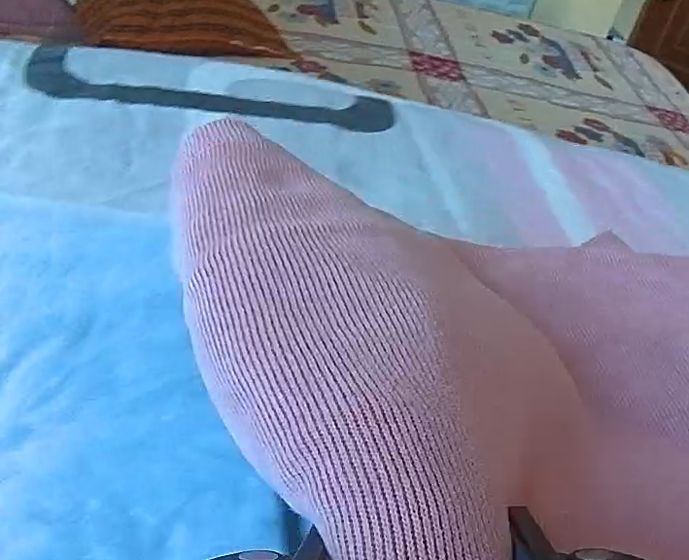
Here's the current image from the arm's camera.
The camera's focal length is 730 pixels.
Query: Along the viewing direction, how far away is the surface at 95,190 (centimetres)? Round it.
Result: about 35 centimetres
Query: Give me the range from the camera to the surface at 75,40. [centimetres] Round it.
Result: about 111 centimetres
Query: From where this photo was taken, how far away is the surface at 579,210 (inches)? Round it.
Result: about 18 inches
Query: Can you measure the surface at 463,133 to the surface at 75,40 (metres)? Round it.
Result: about 0.86 metres
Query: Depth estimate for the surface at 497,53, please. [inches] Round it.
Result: about 63 inches
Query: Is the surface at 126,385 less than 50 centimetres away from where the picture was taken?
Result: yep
